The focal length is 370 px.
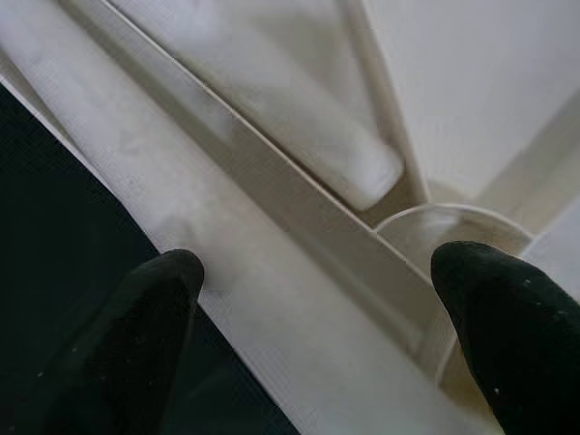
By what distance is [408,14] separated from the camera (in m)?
0.150

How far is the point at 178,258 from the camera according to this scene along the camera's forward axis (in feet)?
0.311

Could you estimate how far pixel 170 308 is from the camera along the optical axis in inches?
3.13

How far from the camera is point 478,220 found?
13.7 cm

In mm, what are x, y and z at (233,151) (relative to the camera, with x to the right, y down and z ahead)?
(-20, -21, 125)

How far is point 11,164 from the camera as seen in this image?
0.165 metres

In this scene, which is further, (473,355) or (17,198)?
(17,198)

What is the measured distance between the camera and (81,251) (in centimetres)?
16.3

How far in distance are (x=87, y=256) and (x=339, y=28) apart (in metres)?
0.144

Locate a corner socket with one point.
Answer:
(452, 236)

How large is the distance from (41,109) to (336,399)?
14.4cm

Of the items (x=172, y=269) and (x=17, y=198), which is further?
(x=17, y=198)

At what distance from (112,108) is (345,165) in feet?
0.276

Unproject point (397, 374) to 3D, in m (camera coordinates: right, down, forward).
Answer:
(0.026, 0.041, 0.093)

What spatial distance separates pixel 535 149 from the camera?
0.143 metres

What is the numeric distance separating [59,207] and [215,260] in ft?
0.327

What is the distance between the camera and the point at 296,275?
0.105 metres

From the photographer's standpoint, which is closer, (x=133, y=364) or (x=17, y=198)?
(x=133, y=364)
